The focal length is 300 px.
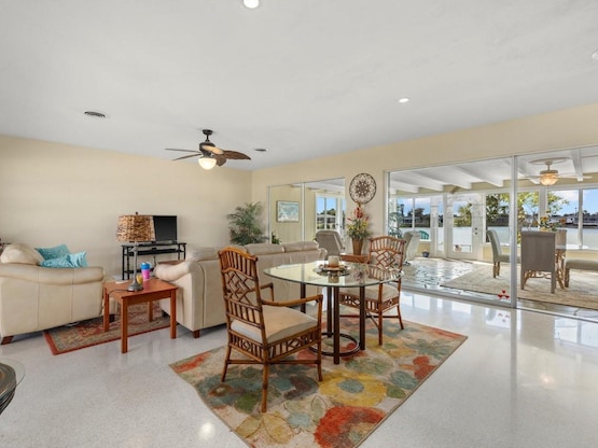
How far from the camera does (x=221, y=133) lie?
4.83m

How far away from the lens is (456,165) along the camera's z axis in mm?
5036

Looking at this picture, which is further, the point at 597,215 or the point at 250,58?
the point at 597,215

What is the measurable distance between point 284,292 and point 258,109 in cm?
240

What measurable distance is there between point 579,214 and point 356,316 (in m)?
3.70

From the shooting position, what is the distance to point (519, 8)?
6.83 feet

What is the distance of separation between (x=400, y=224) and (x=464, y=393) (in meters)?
4.11

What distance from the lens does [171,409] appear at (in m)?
1.93

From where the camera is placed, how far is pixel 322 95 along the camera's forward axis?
3478mm

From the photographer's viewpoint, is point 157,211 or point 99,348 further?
point 157,211

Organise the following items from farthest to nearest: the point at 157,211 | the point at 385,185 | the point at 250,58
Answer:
the point at 157,211
the point at 385,185
the point at 250,58

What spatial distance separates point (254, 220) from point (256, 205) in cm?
42

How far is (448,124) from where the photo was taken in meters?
4.49

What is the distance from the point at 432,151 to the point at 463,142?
478mm

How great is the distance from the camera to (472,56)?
2.66 meters

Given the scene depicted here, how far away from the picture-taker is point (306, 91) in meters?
3.35

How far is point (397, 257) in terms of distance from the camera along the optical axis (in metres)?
4.28

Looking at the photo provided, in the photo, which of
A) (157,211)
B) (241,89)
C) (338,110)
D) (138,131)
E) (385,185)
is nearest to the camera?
(241,89)

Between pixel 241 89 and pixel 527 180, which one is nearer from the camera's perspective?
pixel 241 89

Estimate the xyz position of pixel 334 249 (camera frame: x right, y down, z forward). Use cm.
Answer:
(72, 52, 618)

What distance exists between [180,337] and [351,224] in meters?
3.93

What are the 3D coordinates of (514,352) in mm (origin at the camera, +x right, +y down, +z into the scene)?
(2014, 1206, 2868)

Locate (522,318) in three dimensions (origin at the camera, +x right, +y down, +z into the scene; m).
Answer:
(2.82, 1.20, 3.89)
